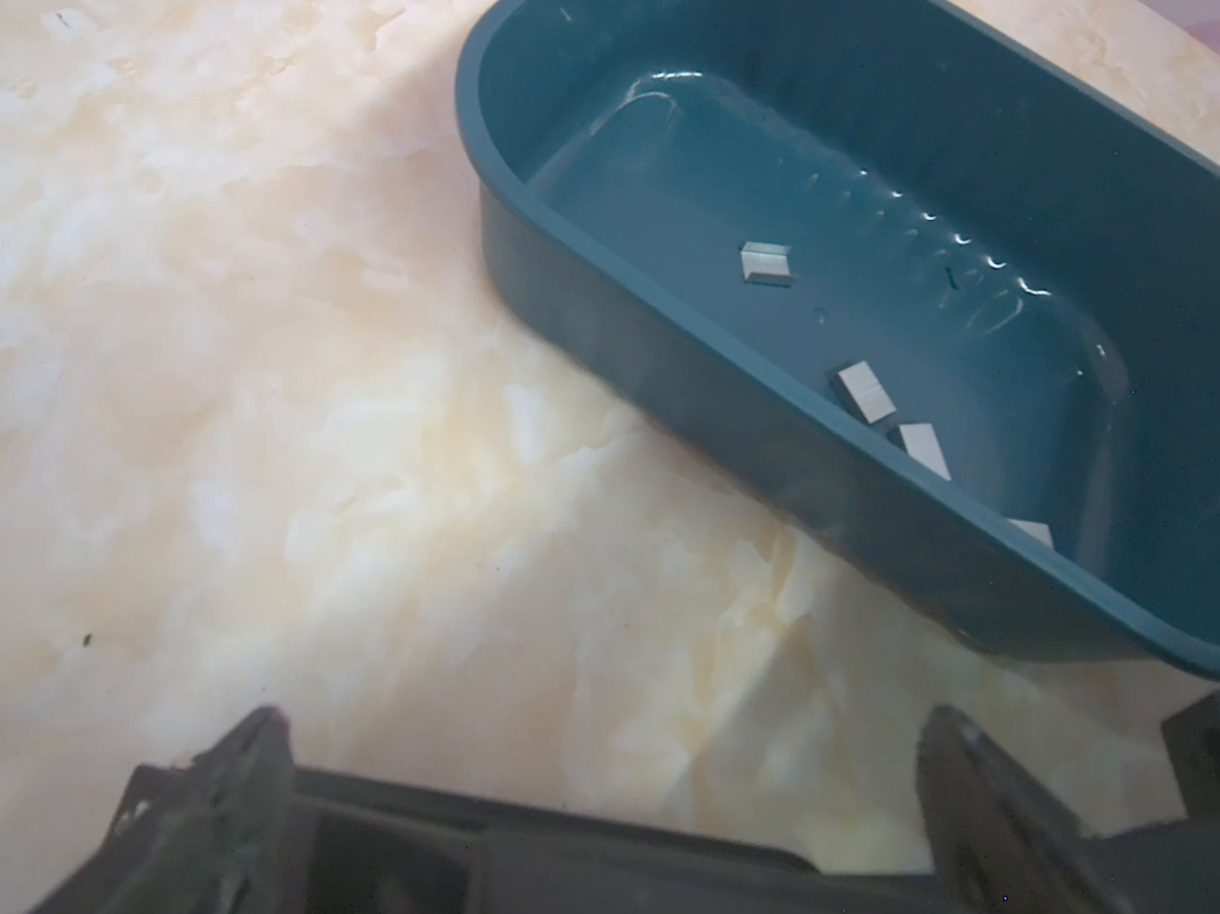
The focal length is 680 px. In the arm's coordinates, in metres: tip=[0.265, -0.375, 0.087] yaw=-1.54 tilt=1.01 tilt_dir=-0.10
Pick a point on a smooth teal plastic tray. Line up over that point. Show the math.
Smooth teal plastic tray: at (720, 86)
Spot straight below the gripper: (522, 768)
Offset right in the picture ≈ 0.069 m
Offset up in the picture ≈ 0.225 m
Picture right, in the arm's axes = (cos(yaw), sin(yaw)) = (cos(-1.54), sin(-1.54)) = (0.031, -1.000)
Picture up, in the arm's axes = (-sin(yaw), cos(yaw)) = (1.000, 0.031)
Move = offset right * picture right + offset up * picture up = 0.069 * (0.031, -1.000) + 0.225 * (1.000, 0.031) = (0.227, -0.062) m
New position = tip + move = (0.265, -0.375) + (0.227, -0.062) = (0.492, -0.437) m
Distance to move = sqrt(0.227^2 + (-0.062)^2) = 0.235 m
Already lined up (within 0.02 m)? 0.235 >= 0.02, so no
